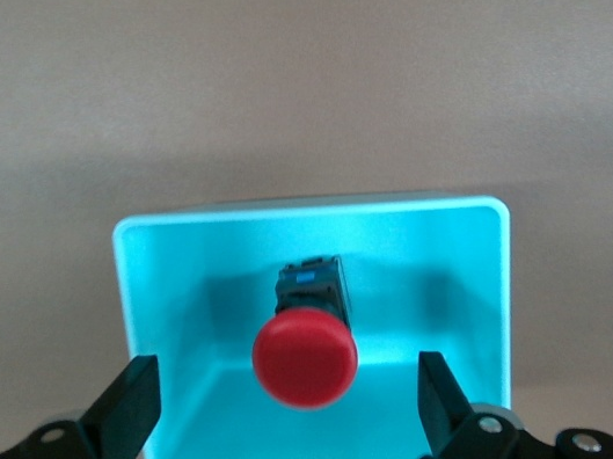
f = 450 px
Input: Determine the left-right offset of the red button at (306,358) from the fingertips.
Output: My estimate is 0.6 cm right.
Input: Determine the vertical component, in the gripper camera image, of the red button at (306,358)'s offset from the gripper's pointing line.
Output: 0.5 cm up in the wrist view.
